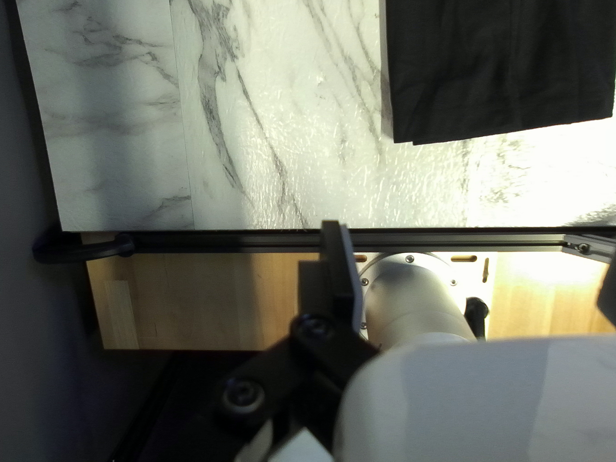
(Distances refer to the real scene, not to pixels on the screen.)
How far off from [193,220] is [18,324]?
218 millimetres

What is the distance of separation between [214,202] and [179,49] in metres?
0.159

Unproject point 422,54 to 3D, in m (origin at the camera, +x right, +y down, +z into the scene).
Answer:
(0.105, -0.164, 0.439)

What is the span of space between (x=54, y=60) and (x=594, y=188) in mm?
564

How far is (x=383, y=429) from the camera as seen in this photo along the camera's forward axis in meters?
0.065

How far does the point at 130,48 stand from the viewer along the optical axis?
45.9 cm

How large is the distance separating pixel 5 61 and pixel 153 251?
242 mm

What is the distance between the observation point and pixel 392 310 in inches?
16.53

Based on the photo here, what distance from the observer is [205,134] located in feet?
1.588

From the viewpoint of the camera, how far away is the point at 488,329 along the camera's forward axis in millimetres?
550

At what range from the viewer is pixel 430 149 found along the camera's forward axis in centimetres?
47.9

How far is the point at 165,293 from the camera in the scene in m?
0.555

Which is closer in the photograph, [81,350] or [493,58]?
[493,58]

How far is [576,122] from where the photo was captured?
1.465 feet

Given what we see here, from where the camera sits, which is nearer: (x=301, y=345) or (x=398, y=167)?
(x=301, y=345)

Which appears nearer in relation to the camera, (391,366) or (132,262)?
(391,366)

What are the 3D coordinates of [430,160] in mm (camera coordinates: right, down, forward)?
(125, -72, 482)
